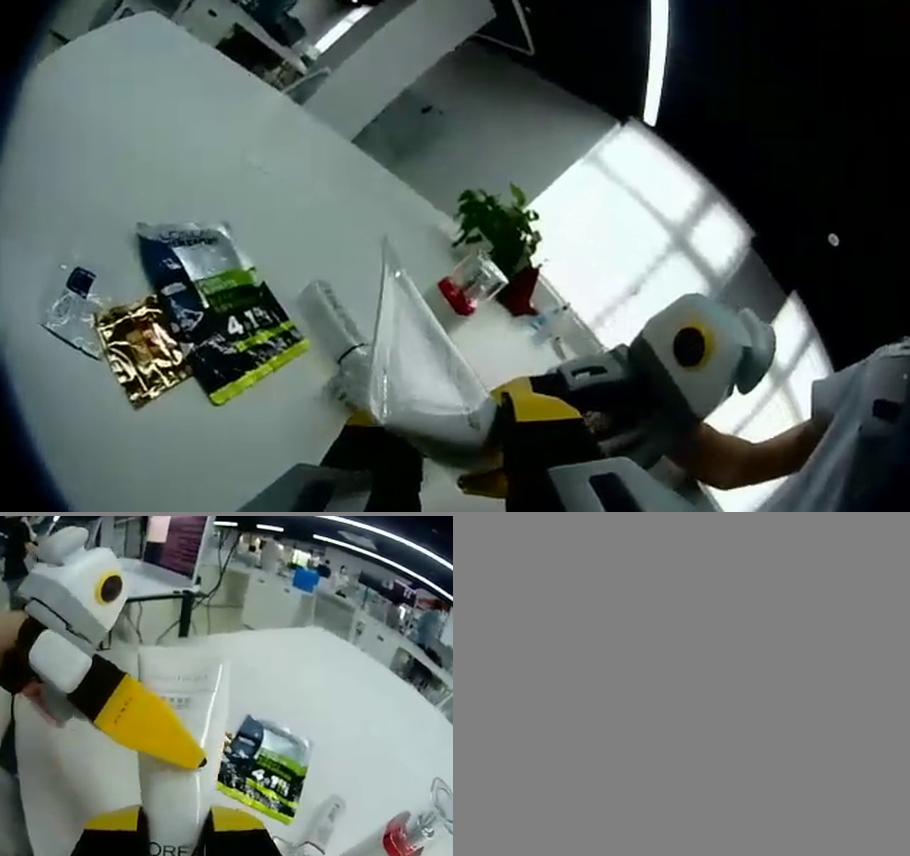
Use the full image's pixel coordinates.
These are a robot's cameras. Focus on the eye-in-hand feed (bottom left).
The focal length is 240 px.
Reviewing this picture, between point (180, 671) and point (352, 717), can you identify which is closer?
point (180, 671)

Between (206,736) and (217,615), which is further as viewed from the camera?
(217,615)

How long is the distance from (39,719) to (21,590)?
23.9cm

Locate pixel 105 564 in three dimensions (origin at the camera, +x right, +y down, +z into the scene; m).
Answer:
(-0.081, -0.089, 0.137)

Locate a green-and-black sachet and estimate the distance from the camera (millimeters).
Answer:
(263, 755), 315 millimeters

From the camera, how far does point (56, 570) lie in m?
0.114

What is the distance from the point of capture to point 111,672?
3.88 inches

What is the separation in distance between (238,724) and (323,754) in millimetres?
146

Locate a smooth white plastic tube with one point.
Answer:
[174,773]

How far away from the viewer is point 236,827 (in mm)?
84

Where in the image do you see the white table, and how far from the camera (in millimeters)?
[362, 736], 414 millimeters

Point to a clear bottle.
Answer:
[317, 828]

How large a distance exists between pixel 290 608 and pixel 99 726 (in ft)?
8.904

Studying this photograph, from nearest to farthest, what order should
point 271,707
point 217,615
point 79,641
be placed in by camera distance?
1. point 79,641
2. point 271,707
3. point 217,615

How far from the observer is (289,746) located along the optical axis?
0.342 m

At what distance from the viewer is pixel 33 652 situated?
0.089m

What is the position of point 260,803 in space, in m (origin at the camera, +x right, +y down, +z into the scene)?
(0.044, 0.134, 0.250)

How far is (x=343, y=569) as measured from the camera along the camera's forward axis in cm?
414.2

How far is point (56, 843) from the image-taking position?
0.477 ft

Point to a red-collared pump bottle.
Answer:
(385, 851)

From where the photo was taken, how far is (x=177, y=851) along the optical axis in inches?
3.31

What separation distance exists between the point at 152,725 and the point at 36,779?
0.223 meters
